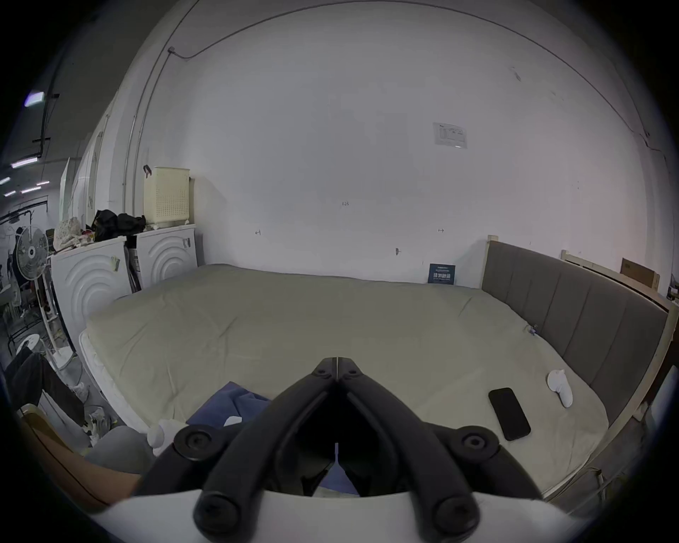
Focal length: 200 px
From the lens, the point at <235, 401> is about 32.6 centimeters away.
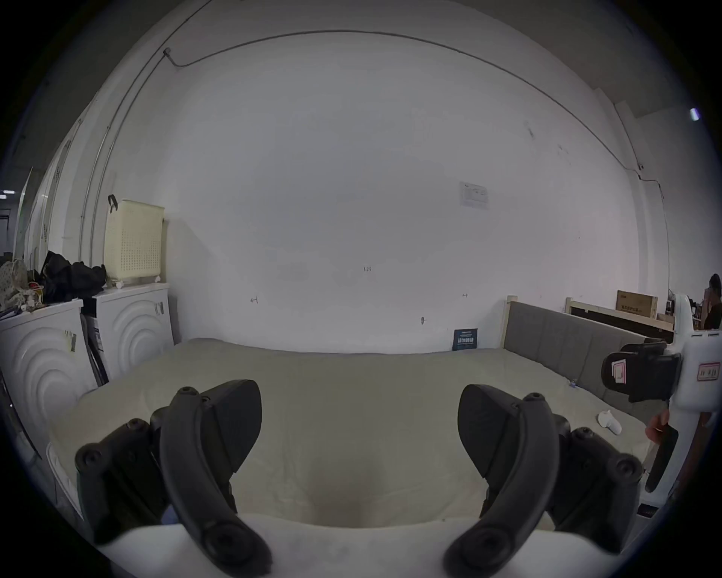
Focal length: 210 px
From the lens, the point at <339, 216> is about 111.4 centimeters away.
